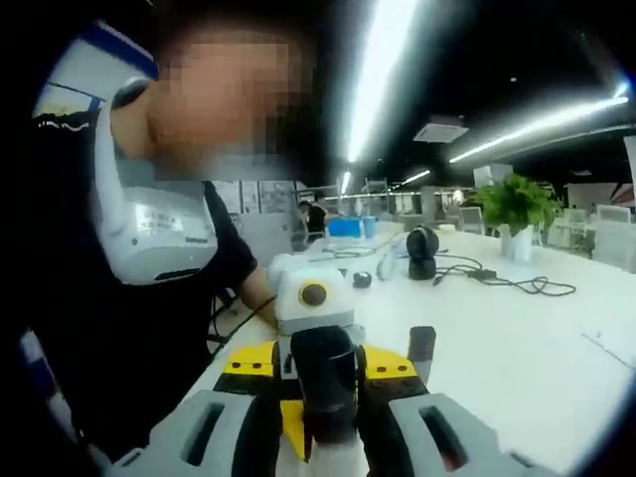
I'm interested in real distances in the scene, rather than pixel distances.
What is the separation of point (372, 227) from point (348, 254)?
1.873 ft

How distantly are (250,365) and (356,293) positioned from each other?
16.98 inches

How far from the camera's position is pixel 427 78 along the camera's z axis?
6.085 ft

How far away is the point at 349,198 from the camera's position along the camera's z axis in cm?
533.0

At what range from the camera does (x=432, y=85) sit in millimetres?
2003

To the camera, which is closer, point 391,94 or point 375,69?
point 375,69

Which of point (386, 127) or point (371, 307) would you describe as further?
point (386, 127)

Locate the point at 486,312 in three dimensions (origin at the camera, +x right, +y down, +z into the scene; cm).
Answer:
(29.6, 12.5, 29.6)

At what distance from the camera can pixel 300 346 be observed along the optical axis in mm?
87

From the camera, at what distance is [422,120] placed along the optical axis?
2977mm

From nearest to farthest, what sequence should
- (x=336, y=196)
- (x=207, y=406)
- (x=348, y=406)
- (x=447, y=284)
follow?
(x=207, y=406) → (x=348, y=406) → (x=447, y=284) → (x=336, y=196)

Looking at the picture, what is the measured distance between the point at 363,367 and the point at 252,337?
28.6 centimetres

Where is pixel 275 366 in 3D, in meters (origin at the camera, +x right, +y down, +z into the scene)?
(-0.023, 0.053, 0.080)

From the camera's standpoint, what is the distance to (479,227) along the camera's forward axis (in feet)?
8.58

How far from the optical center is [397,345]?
26.8cm

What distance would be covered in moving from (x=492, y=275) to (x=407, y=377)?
54.6 cm

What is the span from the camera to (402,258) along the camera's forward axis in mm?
802

